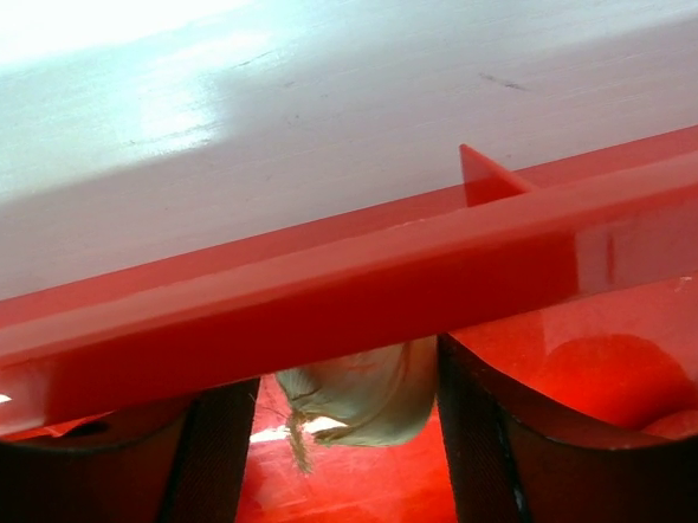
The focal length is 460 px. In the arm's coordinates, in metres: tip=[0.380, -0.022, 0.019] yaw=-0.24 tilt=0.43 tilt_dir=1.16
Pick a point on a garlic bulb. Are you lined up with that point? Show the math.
Garlic bulb: pixel (359, 396)
Spot straight below the gripper: (342, 335)
Gap right in the image ≈ 0.002 m
Gap up in the image ≈ 0.004 m
Image right, in the arm's axes = (cos(yaw), sin(yaw)) = (cos(-0.24), sin(-0.24)) = (0.971, -0.238)
Image up, in the arm's axes = (-sin(yaw), cos(yaw)) = (0.238, 0.971)
Move = gap right × image right + gap up × image up = 0.002 × (0.971, -0.238) + 0.004 × (0.238, 0.971) = (0.003, 0.003) m
Target = tip + move = (0.380, -0.022) + (0.003, 0.003) = (0.383, -0.019) m
Distance to move = √(0.003² + 0.003²) = 0.004 m
Lined up (within 0.02 m)? 0.004 < 0.02, so yes
